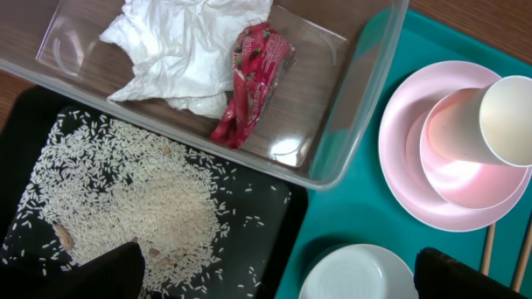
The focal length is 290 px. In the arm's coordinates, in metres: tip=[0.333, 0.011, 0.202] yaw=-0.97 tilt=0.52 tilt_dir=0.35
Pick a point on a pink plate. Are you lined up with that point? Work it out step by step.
Pink plate: at (446, 77)
Where the gripper would land: (252, 198)
Offset right in the image ≈ 0.219 m
Offset up in the image ≈ 0.137 m
Image right, in the arm's axes = (cos(yaw), sin(yaw)) = (cos(-0.97), sin(-0.97)) = (0.565, -0.825)
Image up, in the arm's axes = (-sin(yaw), cos(yaw)) = (0.825, 0.565)
Move = offset right × image right + offset up × image up = 0.219 × (0.565, -0.825) + 0.137 × (0.825, 0.565) = (0.237, -0.103) m
New position = tip + move = (0.333, 0.011) + (0.237, -0.103) = (0.570, -0.092) m
Distance to move = √(0.237² + (-0.103)²) = 0.258 m
Lined up (within 0.02 m)? 0.258 ≥ 0.02, so no
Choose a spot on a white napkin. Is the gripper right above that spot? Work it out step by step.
White napkin: at (176, 34)
Where the gripper would land: (252, 198)
Offset right in the image ≈ -0.073 m
Offset up in the image ≈ 0.155 m
Image right, in the arm's axes = (cos(yaw), sin(yaw)) = (cos(-0.97), sin(-0.97)) = (0.565, -0.825)
Image up, in the arm's axes = (-sin(yaw), cos(yaw)) = (0.825, 0.565)
Move = offset right × image right + offset up × image up = -0.073 × (0.565, -0.825) + 0.155 × (0.825, 0.565) = (0.087, 0.148) m
New position = tip + move = (0.333, 0.011) + (0.087, 0.148) = (0.420, 0.159) m
Distance to move = √(0.087² + 0.148²) = 0.172 m
Lined up (within 0.02 m)? 0.172 ≥ 0.02, so no
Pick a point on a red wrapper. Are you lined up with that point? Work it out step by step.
Red wrapper: at (263, 52)
Where the gripper would land: (252, 198)
Offset right in the image ≈ 0.006 m
Offset up in the image ≈ 0.139 m
Image right, in the arm's axes = (cos(yaw), sin(yaw)) = (cos(-0.97), sin(-0.97)) = (0.565, -0.825)
Image up, in the arm's axes = (-sin(yaw), cos(yaw)) = (0.825, 0.565)
Move = offset right × image right + offset up × image up = 0.006 × (0.565, -0.825) + 0.139 × (0.825, 0.565) = (0.118, 0.074) m
New position = tip + move = (0.333, 0.011) + (0.118, 0.074) = (0.451, 0.085) m
Distance to move = √(0.118² + 0.074²) = 0.139 m
Lined up (within 0.02 m)? 0.139 ≥ 0.02, so no
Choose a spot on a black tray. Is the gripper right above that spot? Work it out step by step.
Black tray: at (257, 246)
Where the gripper would land: (252, 198)
Offset right in the image ≈ 0.006 m
Offset up in the image ≈ -0.050 m
Image right, in the arm's axes = (cos(yaw), sin(yaw)) = (cos(-0.97), sin(-0.97)) = (0.565, -0.825)
Image up, in the arm's axes = (-sin(yaw), cos(yaw)) = (0.825, 0.565)
Move = offset right × image right + offset up × image up = 0.006 × (0.565, -0.825) + (-0.050) × (0.825, 0.565) = (-0.038, -0.033) m
New position = tip + move = (0.333, 0.011) + (-0.038, -0.033) = (0.295, -0.022) m
Distance to move = √((-0.038)² + (-0.033)²) = 0.050 m
Lined up (within 0.02 m)? 0.050 ≥ 0.02, so no
